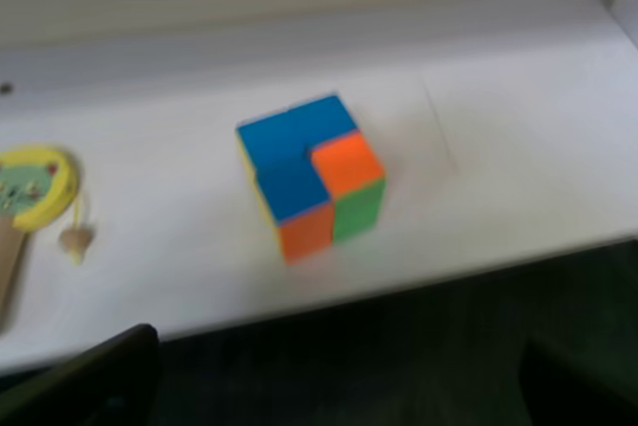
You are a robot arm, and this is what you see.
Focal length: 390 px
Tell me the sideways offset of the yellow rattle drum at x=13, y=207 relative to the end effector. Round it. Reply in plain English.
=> 7 inches left.
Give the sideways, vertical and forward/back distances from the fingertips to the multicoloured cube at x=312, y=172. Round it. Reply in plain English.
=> It needs 1 inch left, 0 inches up and 3 inches forward.
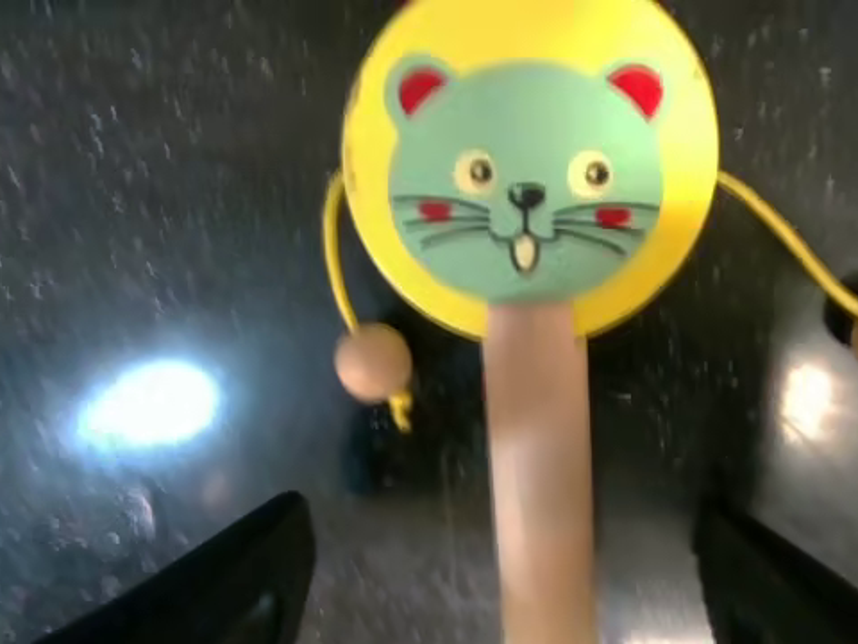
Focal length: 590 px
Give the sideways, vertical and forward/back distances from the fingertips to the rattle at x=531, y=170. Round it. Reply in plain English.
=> It needs 0 inches right, 2 inches up and 0 inches back.
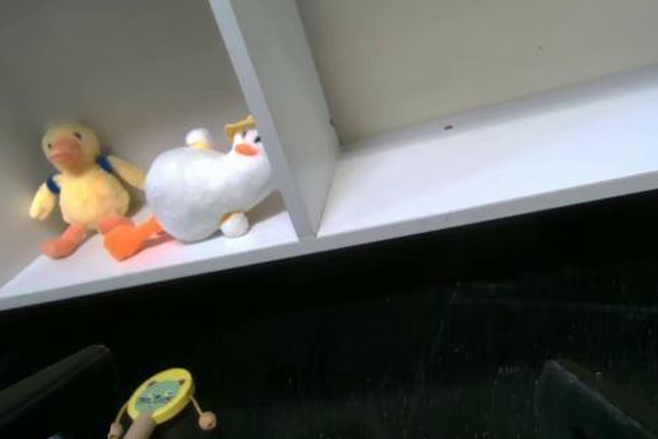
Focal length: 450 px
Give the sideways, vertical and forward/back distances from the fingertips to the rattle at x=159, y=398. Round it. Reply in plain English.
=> It needs 5 inches left, 8 inches down and 6 inches forward.
